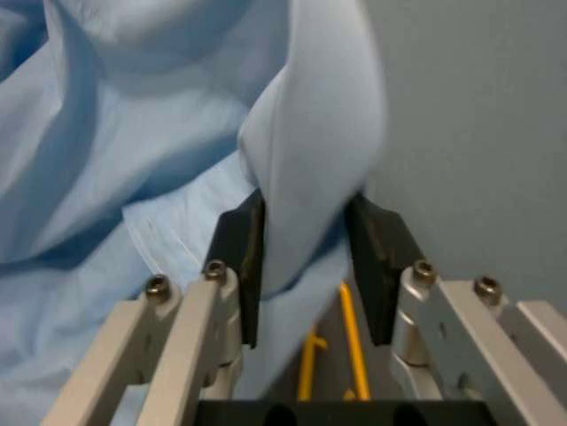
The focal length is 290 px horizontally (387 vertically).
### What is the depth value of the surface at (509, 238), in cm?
33.8 cm

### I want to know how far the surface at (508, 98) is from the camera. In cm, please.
30.6 cm

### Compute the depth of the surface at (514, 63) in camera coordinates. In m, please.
0.294 m

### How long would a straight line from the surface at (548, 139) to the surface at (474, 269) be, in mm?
143 mm

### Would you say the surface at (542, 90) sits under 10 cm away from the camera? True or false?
false

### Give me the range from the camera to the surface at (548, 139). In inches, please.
11.4 in

